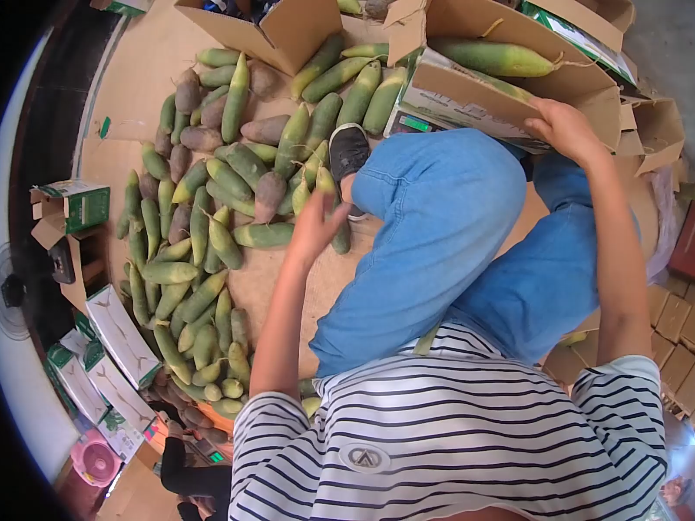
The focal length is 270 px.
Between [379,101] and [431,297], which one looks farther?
[379,101]

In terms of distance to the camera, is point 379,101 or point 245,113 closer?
point 379,101

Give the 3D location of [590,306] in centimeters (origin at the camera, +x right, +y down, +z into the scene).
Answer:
(33.5, 6.9, 25.5)

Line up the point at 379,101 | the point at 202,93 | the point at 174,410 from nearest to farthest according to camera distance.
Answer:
the point at 379,101, the point at 202,93, the point at 174,410

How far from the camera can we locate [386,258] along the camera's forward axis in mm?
284

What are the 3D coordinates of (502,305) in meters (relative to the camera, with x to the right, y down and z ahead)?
(0.243, 0.074, 0.370)

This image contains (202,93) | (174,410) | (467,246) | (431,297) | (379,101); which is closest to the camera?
(467,246)

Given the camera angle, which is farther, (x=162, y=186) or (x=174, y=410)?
(x=174, y=410)

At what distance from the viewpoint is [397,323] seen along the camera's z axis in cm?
29.1

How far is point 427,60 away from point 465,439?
0.403 metres

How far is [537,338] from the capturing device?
325 mm

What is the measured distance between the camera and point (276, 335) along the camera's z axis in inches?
13.38

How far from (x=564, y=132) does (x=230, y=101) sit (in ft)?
2.312

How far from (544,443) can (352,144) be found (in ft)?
2.029

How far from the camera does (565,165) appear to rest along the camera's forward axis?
36.9cm

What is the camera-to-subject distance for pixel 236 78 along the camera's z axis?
1.697 ft

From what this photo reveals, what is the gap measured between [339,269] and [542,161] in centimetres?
56.6

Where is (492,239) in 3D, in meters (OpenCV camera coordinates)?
(0.129, -0.019, 0.214)

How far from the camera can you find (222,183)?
0.601 m

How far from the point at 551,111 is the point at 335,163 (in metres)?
0.472

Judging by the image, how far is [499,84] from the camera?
33.4cm

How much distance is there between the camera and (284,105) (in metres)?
0.607

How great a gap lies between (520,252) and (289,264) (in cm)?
36.6
